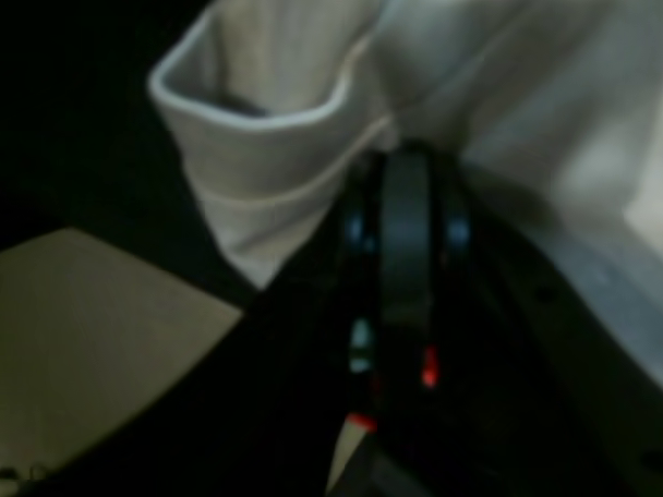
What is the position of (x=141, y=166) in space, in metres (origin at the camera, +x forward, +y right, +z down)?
(0.158, -0.047, -0.021)

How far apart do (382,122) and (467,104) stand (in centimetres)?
1.7

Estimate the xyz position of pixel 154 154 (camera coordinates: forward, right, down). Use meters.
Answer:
(0.154, -0.043, -0.023)

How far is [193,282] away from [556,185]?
0.10 meters

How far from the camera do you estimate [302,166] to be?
12.4 centimetres

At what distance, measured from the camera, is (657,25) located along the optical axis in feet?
0.30

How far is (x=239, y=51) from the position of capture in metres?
0.12

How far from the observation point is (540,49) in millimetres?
96

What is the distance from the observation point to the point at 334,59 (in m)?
0.11

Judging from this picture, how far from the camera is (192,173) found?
0.15m

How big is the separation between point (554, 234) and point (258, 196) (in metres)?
0.06

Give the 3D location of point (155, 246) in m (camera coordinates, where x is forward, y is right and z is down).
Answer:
(0.170, -0.046, -0.001)

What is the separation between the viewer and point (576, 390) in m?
0.06

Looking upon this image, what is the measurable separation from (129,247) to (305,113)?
0.265 feet

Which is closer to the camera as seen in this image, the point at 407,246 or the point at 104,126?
the point at 407,246

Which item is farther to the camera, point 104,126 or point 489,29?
point 104,126

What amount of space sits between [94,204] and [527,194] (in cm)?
11.9

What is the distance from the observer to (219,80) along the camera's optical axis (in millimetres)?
126

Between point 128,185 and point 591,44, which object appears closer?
point 591,44

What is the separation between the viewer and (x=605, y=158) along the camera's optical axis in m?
0.10

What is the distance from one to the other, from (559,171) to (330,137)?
0.04 m
